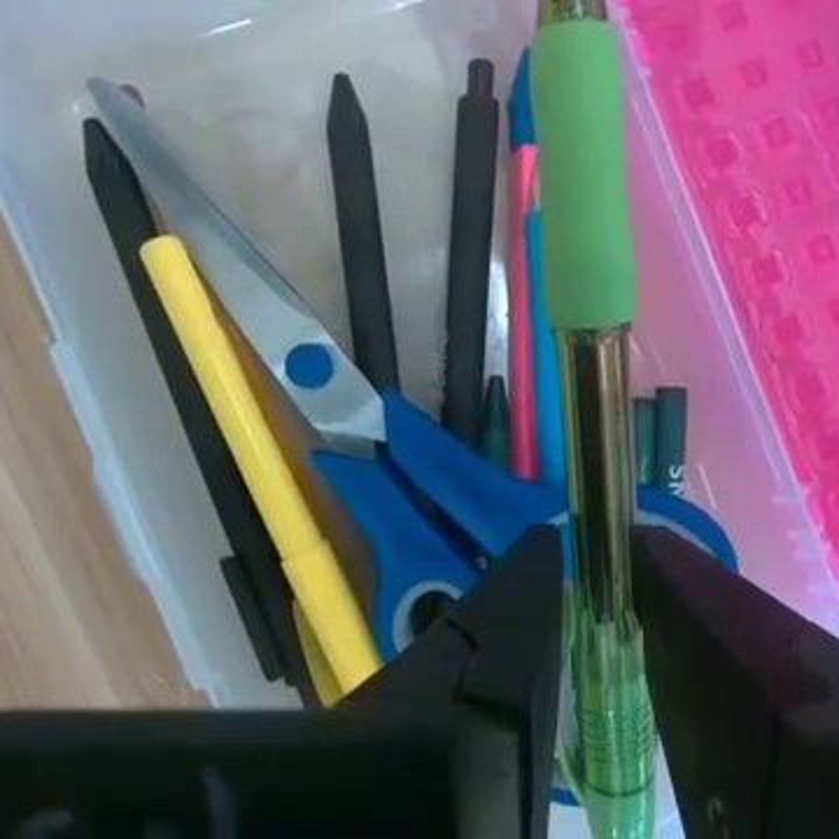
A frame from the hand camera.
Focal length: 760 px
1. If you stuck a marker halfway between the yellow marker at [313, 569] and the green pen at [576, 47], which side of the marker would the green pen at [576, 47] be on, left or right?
right
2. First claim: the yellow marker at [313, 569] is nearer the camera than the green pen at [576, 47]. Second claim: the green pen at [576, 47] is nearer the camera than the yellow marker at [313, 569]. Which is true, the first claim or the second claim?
the second claim
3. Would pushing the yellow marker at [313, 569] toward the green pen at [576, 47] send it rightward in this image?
yes
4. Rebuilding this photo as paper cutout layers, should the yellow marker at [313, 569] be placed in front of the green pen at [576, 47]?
no
